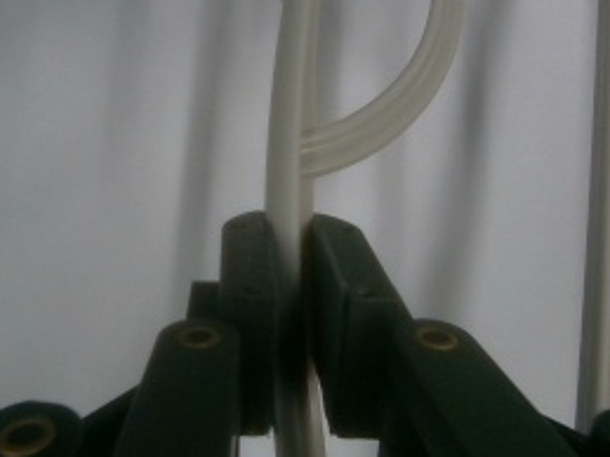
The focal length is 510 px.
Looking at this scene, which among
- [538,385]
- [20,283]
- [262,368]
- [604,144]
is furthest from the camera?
[604,144]

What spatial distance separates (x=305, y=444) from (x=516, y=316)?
126 millimetres

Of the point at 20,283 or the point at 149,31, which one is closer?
the point at 20,283

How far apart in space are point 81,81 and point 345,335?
0.515 feet

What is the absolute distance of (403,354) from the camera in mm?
68

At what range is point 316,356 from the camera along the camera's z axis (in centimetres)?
8.9

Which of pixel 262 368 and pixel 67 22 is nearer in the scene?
pixel 262 368

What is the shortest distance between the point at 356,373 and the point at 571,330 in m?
0.15

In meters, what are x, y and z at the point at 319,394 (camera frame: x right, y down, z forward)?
(0.002, 0.030, 0.093)

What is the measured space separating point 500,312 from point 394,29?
114 millimetres

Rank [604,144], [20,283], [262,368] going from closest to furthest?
[262,368] → [20,283] → [604,144]

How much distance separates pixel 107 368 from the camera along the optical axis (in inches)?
6.58

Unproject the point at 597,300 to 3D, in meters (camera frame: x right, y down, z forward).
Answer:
(0.104, 0.026, 0.199)

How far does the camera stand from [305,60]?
0.10 m

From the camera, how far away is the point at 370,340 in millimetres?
75

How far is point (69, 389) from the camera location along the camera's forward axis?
164 mm

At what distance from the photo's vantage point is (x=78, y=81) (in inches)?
7.18

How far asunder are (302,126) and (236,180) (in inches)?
3.64

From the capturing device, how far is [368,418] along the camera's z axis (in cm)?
7.7

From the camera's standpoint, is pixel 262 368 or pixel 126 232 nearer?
pixel 262 368

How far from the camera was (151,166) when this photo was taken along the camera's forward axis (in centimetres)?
18.2

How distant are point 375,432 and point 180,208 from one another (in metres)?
0.12

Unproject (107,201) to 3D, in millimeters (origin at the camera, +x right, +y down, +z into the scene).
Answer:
(-71, -10, 177)
